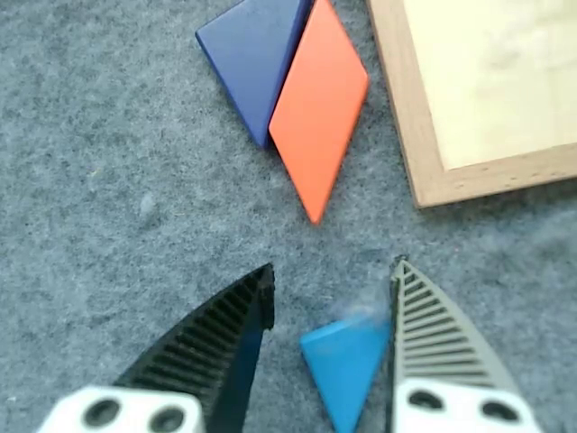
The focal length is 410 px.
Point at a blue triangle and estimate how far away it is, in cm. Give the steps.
Pixel: (249, 44)
Endpoints: (202, 47), (286, 73)
Size in the image = √((286 − 202)² + (73 − 47)²) = 88 px
Physical size ≈ 2.9 cm
Depth = focal length × physical size ÷ size in the image = 410 × 2.9 ÷ 88 = 13.5 cm
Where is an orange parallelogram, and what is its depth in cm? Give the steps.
Pixel: (323, 94)
Endpoints: (280, 96), (355, 124)
Size in the image = √((355 − 280)² + (124 − 96)²) = 80 px
Physical size ≈ 2.5 cm
Depth = focal length × physical size ÷ size in the image = 410 × 2.5 ÷ 80 = 12.8 cm
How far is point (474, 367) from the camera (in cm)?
8.6
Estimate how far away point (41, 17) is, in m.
0.155
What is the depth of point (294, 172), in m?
0.123
